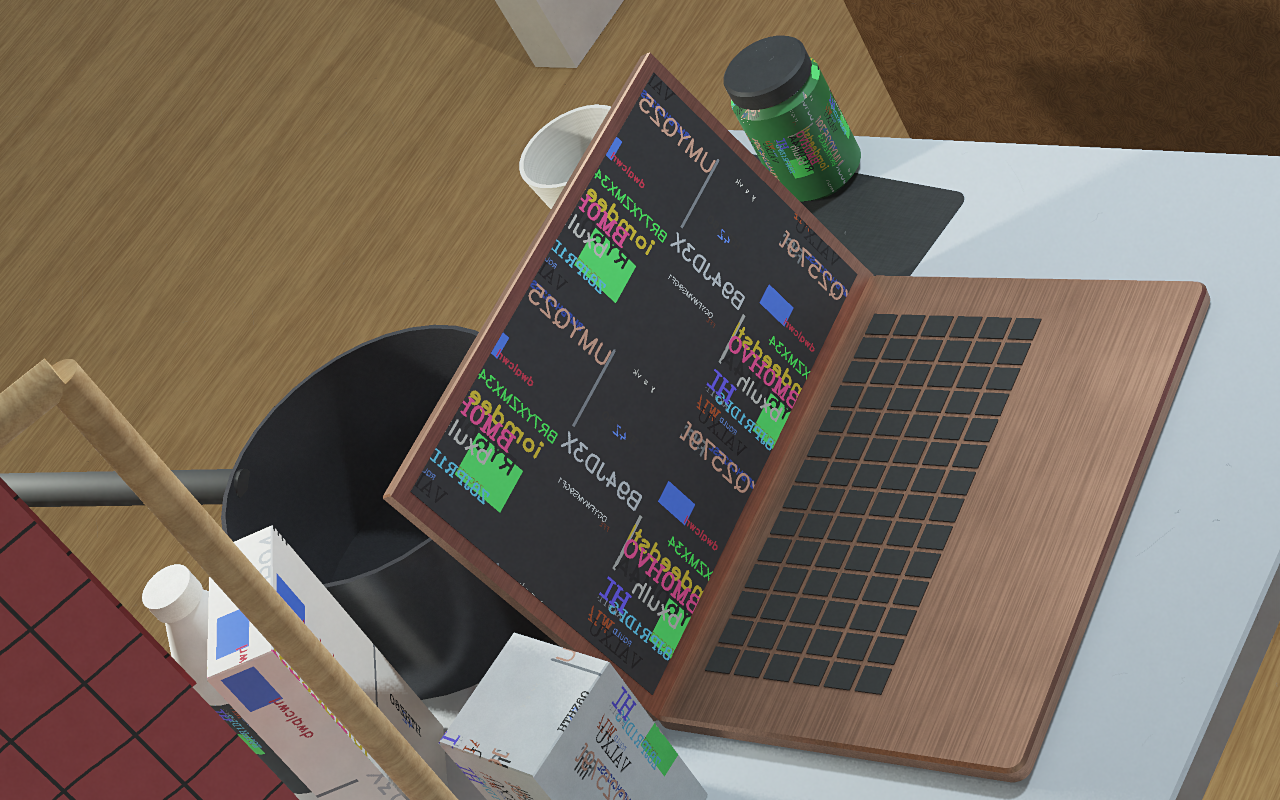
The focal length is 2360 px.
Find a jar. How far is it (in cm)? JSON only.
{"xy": [792, 117], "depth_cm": 149.1}
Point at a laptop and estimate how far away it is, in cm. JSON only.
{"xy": [794, 457], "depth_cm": 137.7}
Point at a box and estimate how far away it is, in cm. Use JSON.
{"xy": [562, 732], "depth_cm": 115.7}
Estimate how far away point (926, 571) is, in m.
1.274
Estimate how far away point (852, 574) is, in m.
1.295
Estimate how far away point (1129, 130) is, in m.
1.872
